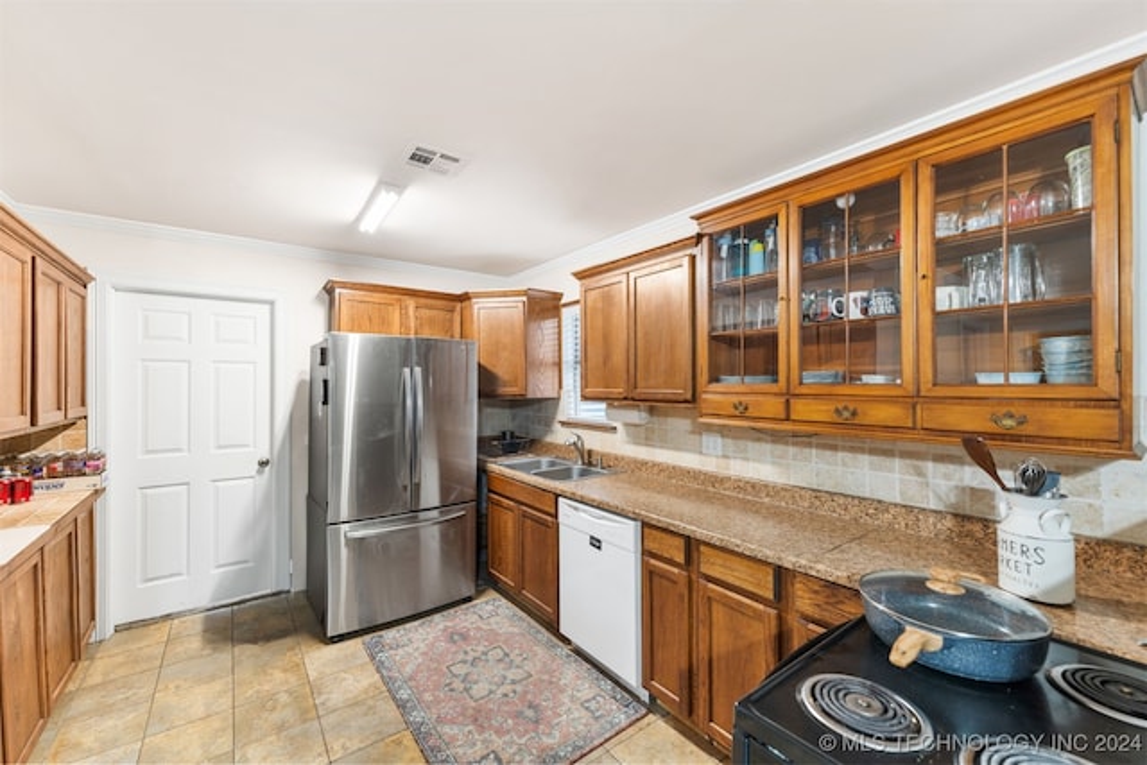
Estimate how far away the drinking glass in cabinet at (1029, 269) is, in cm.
148.9
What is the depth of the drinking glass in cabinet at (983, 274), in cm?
156.9
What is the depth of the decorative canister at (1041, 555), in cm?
132.8
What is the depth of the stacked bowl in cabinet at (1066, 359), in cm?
139.5
